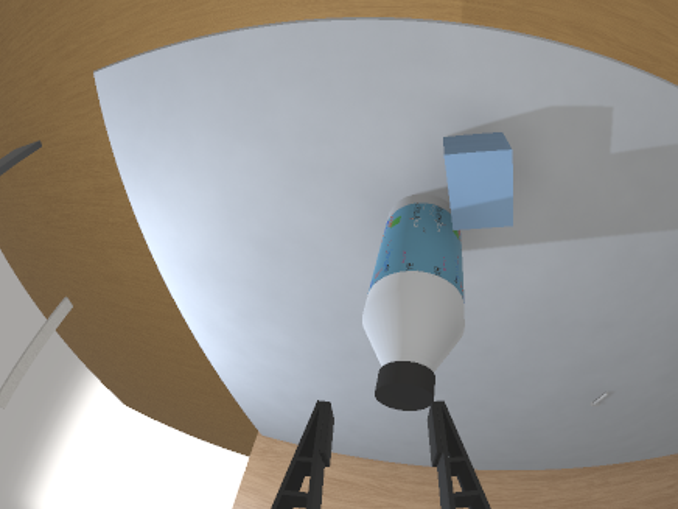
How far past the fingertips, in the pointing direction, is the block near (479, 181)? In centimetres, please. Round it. About 13 cm
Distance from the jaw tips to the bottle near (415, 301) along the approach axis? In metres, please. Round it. About 0.06 m
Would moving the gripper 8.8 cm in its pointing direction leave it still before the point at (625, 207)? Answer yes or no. Yes
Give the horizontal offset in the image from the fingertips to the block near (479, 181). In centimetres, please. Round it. Right: 6 cm
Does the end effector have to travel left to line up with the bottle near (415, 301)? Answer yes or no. No
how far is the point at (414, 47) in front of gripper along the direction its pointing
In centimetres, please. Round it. About 16 cm
